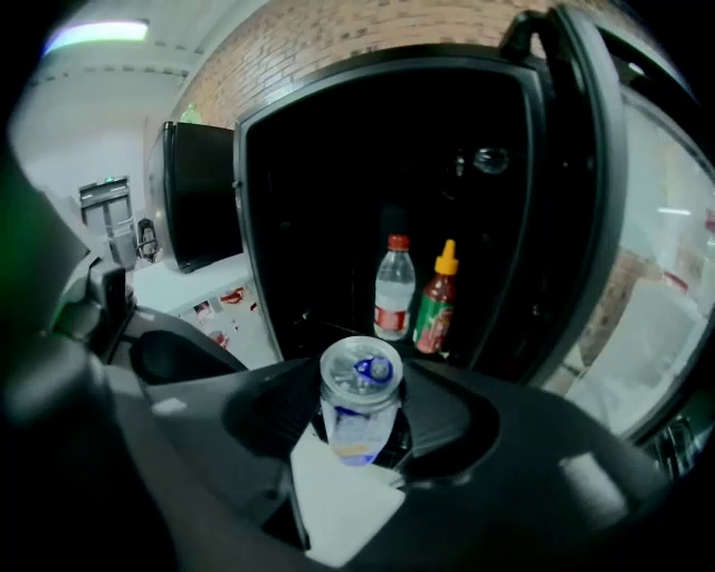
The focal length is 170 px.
Query: depth of the spot at x=447, y=315
I need it in inches. Number only.
Result: 8.7
Query: please estimate depth for the spot at x=278, y=371
I need it in inches. Number only.
Result: 2.6
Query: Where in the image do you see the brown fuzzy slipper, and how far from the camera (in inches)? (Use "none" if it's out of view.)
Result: none
Query: Is the spot at x=270, y=323 farther from the camera than the green-labelled sauce bottle? (Use "none" if it's out of view.)
Result: yes
